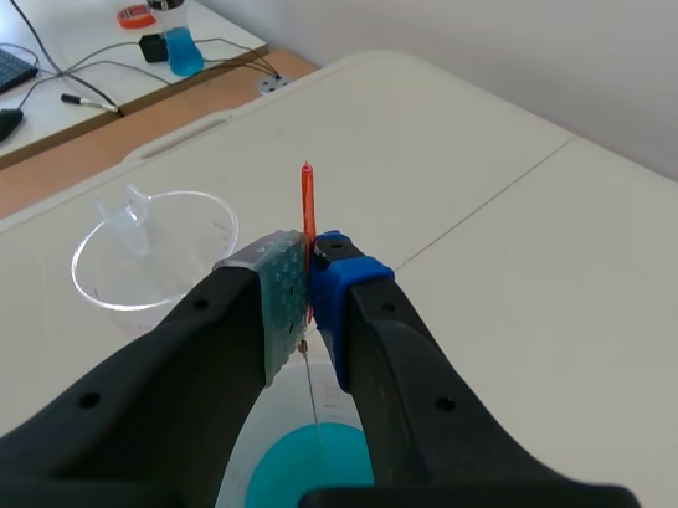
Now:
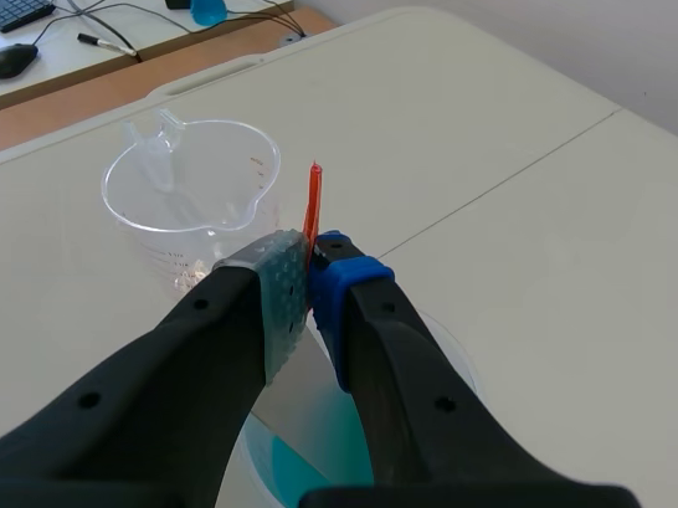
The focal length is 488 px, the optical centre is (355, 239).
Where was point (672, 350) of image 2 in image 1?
[632, 373]
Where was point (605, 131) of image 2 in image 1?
[562, 158]
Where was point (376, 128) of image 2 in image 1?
[343, 175]
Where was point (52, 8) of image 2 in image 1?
[35, 71]
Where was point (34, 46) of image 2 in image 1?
[19, 110]
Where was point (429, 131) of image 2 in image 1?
[393, 173]
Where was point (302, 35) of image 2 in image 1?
[277, 78]
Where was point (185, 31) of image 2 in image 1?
[165, 83]
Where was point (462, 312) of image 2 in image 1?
hidden
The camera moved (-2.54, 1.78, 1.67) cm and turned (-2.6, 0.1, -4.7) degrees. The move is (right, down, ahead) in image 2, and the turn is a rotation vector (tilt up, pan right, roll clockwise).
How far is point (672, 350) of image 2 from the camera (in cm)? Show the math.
In image 1: (632, 373)
Lens distortion: small
Corrected for the turn = (632, 373) rotated by (2.6, -0.1, 4.7) degrees = (617, 371)
Shift in x = 617 - 672 = -55 px
Pixels from centre = 617 - 355 = 262 px
Depth = (focal length * move right - pixels from centre * move ahead) / shift = (488 * (-2.54) - 262 * 1.67) / (-55) = (-1239.52 - 437.54) / (-55) = -1677.06 / (-55) = 30.5 cm
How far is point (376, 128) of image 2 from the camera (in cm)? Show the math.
In image 1: (343, 175)
Lens distortion: small
Corrected for the turn = (343, 175) rotated by (2.6, -0.1, 4.7) degrees = (348, 152)
Shift in x = 348 - 376 = -28 px
Pixels from centre = 348 - 355 = -7 px
Depth = (focal length * move right - pixels from centre * move ahead) / shift = (488 * (-2.54) - (-7) * 1.67) / (-28) = (-1239.52 - (-11.69)) / (-28) = -1227.83 / (-28) = 43.9 cm
